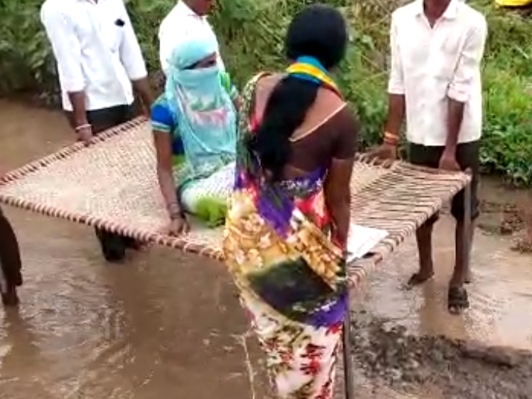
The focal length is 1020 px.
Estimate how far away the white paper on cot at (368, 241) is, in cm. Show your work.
Edge pixels: (348, 234), (388, 234)
True size ≈ 14.1 cm
Size in the image = 388 - 348 = 40 px
Distance from the camera = focal length × true size / size in the image = 1020 × 14.1 / 40 = 359.6 cm
